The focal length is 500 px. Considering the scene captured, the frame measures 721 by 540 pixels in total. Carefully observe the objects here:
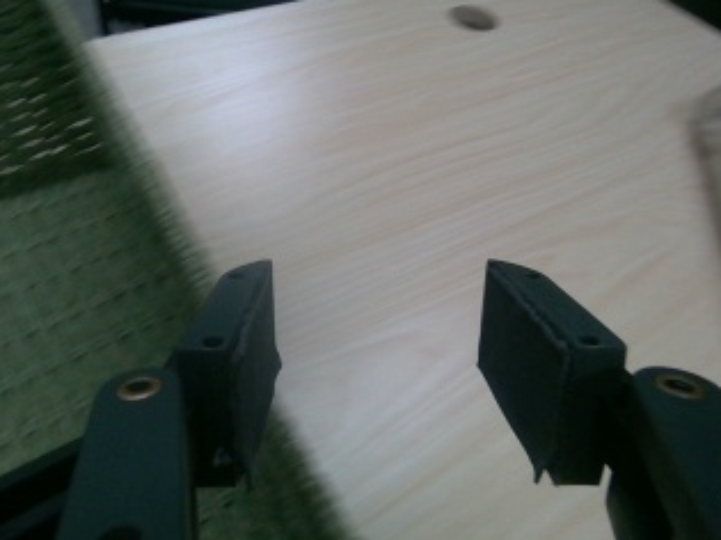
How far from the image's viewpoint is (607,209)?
0.359 m

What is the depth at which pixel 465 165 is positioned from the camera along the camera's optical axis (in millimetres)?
364

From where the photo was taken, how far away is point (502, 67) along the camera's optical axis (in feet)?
1.472

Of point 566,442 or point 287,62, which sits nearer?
point 566,442

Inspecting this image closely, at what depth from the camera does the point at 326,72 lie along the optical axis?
0.408 metres

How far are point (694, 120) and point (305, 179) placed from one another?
35.0cm

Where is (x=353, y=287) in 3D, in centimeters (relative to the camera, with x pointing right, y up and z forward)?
(-0.5, -1.0, 28.9)

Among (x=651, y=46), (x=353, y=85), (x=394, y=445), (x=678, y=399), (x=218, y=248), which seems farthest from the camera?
(x=651, y=46)

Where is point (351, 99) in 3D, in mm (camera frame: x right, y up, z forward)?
(-8, 134, 390)

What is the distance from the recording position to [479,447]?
0.808ft

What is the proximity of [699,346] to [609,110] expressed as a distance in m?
0.223

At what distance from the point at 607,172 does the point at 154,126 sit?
336mm

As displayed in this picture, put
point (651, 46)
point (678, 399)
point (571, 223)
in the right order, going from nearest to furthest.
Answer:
point (678, 399)
point (571, 223)
point (651, 46)

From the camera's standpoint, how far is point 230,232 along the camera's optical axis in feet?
0.979

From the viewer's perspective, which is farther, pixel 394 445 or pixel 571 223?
pixel 571 223

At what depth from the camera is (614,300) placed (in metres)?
0.313

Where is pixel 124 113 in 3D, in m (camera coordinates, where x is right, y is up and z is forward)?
(-0.170, 0.113, 0.346)

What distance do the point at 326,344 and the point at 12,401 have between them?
5.96 inches

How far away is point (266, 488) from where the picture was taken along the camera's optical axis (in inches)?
8.55

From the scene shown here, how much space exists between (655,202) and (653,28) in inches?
10.83

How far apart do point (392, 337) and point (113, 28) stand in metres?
0.975

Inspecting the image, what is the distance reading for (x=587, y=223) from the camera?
0.348m

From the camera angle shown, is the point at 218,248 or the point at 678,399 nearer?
the point at 678,399
